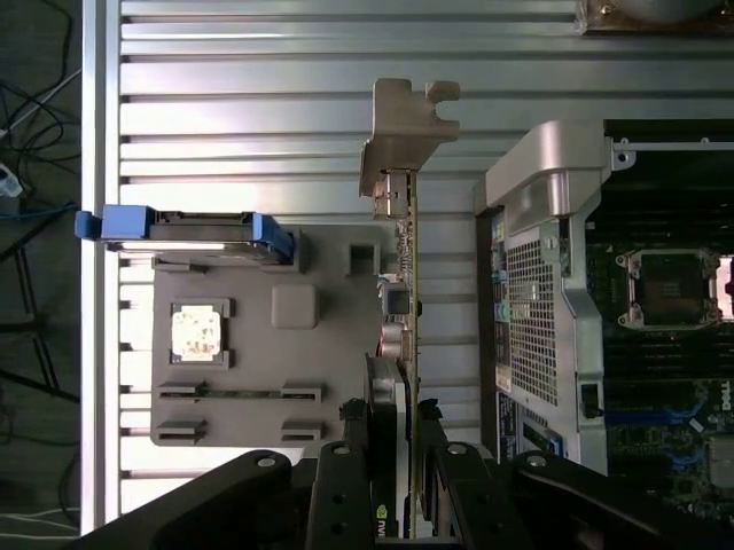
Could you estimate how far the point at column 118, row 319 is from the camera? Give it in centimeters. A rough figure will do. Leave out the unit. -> 43
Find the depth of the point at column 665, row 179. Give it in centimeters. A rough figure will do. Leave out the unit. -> 36
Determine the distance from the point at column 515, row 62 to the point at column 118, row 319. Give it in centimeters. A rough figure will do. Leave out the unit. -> 46
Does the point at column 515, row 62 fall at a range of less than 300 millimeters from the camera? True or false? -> false
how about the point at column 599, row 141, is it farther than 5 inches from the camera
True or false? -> true
